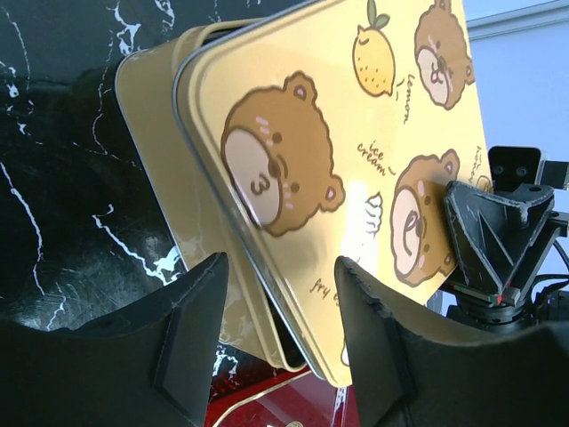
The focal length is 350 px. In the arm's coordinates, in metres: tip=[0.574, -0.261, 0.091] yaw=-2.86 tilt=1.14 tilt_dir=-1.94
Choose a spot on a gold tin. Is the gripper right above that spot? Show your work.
Gold tin: at (329, 117)
Going straight down, the gripper lands at: (281, 261)
Error right in the picture ≈ 0.011 m
Error up in the picture ≈ 0.061 m
Picture right, in the arm's axes = (cos(yaw), sin(yaw)) = (cos(-2.86), sin(-2.86)) = (-0.961, -0.278)
Picture up, in the arm's axes = (-sin(yaw), cos(yaw)) = (0.278, -0.961)
Move = error right × picture right + error up × picture up = 0.011 × (-0.961, -0.278) + 0.061 × (0.278, -0.961) = (0.006, -0.062) m
Goal = tip + move = (0.574, -0.261) + (0.006, -0.062) = (0.580, -0.323) m
Distance to move = √(0.006² + (-0.062)²) = 0.062 m
Lined up (within 0.02 m)? 0.062 ≥ 0.02, so no
